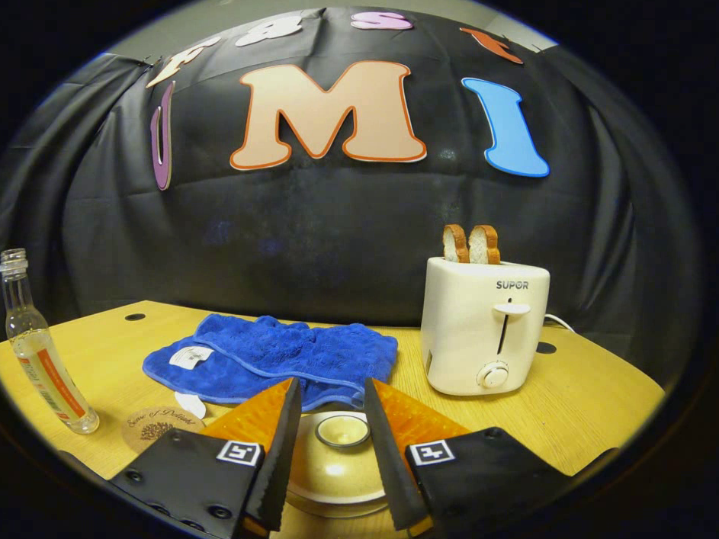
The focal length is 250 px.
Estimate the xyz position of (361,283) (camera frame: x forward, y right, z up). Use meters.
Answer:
(0.466, 0.003, -0.032)

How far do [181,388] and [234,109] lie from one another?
0.610m

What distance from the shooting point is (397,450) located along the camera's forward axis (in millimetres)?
65

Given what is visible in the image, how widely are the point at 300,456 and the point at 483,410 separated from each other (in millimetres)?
217

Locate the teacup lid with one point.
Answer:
[331,469]

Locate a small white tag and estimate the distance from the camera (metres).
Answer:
(190,355), 0.274 metres

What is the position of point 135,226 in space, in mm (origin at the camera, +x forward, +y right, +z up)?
(463, -646, 152)

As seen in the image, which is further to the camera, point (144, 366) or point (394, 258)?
point (394, 258)

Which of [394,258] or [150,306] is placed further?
[150,306]

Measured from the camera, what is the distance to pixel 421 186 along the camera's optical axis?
40.9 cm

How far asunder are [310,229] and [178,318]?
1.332 feet

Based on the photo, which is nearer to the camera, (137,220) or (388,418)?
(388,418)

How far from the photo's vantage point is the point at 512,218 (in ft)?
1.307

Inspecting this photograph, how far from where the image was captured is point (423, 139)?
38.6cm

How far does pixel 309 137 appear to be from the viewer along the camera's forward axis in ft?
1.277

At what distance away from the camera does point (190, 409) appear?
166 mm

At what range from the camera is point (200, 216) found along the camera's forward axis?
0.443 m

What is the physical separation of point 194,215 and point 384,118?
0.471 meters

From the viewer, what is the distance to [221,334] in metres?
0.345

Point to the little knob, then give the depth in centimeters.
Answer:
[341,431], 9.9 centimeters
